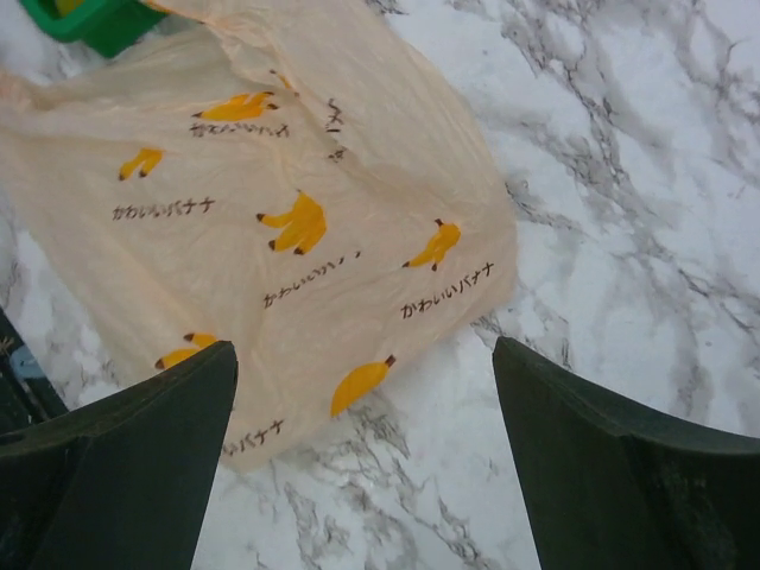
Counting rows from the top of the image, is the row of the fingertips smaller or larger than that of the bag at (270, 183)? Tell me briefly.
The row number is larger for the fingertips.
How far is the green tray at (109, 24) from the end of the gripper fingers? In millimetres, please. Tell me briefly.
Close to 370mm.
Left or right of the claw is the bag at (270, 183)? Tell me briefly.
Going by the photo, left.
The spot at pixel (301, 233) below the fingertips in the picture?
No.
